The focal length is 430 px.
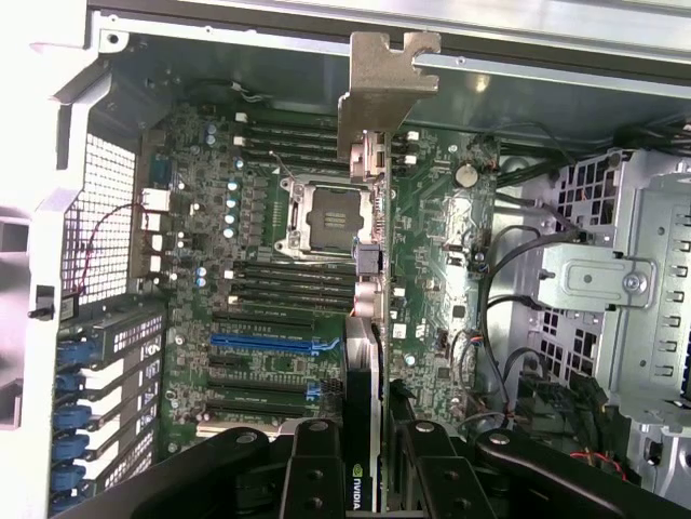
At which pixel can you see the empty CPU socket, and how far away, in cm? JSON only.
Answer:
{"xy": [324, 216], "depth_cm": 37.9}

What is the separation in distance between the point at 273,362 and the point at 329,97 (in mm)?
233

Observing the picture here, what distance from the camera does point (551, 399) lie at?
318 millimetres

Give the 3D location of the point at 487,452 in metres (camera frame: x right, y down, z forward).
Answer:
(0.032, 0.043, 0.096)

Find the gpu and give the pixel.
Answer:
(366, 269)

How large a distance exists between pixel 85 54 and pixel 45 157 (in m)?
0.06

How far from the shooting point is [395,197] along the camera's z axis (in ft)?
1.25

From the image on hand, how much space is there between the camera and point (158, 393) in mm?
379

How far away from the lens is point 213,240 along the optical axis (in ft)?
1.24

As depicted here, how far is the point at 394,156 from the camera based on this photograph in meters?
0.38

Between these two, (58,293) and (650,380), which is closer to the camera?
(58,293)

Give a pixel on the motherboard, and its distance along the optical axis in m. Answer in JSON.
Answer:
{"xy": [432, 249], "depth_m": 0.387}

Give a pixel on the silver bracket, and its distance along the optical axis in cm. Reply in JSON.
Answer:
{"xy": [383, 81], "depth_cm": 11.6}

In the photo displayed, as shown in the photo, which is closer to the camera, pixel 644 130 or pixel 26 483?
pixel 26 483

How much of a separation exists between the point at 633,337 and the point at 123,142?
0.41 metres

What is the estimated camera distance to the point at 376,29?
0.23 metres

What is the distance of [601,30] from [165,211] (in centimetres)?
43.5

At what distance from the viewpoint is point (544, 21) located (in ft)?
1.31

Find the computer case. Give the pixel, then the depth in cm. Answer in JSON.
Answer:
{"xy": [247, 64], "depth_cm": 26.9}

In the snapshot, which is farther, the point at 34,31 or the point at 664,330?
the point at 664,330

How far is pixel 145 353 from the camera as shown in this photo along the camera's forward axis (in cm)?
34.2

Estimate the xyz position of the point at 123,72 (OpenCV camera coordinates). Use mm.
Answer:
(-132, -114, 251)
